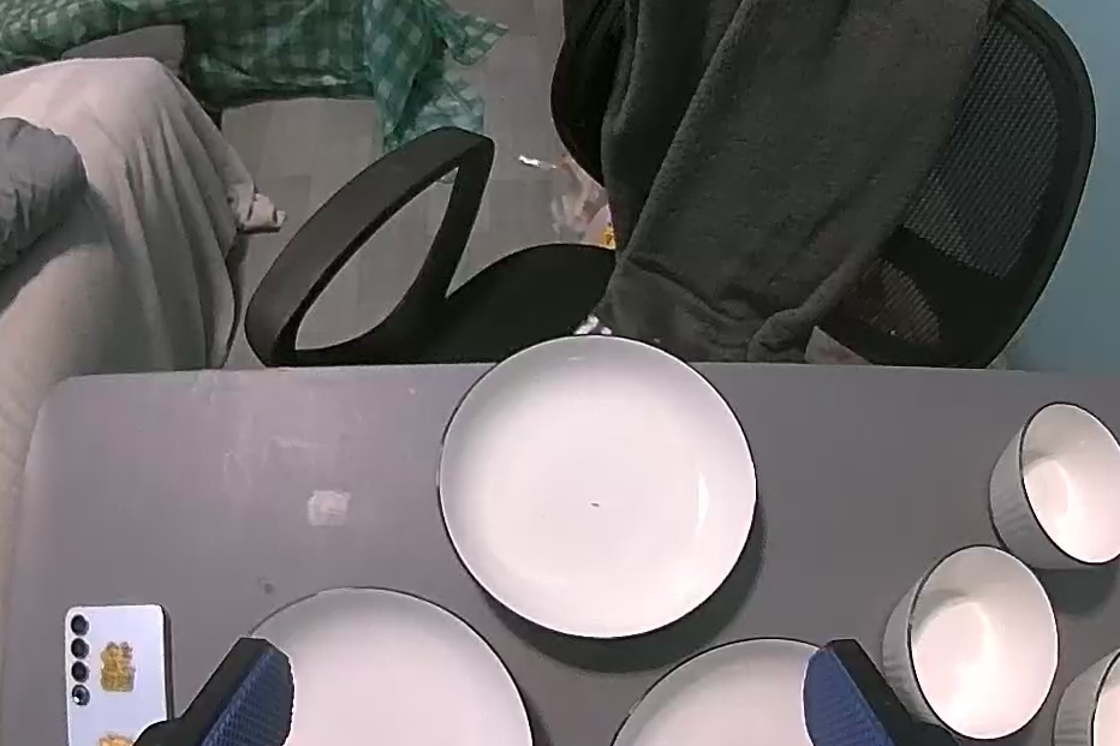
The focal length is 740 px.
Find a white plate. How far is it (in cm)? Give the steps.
Position in the image: (599, 477)
Opposite edges: (441, 460), (752, 512)
Apparent size = √((752 − 441)² + (512 − 460)²) = 315 px
True size ≈ 15.9 cm
Distance = focal length × true size ÷ apparent size = 740 × 15.9 ÷ 315 = 37.4 cm
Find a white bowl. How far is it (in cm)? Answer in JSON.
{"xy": [972, 640], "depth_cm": 36.5}
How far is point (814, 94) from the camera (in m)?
0.45
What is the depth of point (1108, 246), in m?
0.56
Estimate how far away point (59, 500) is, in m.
0.38
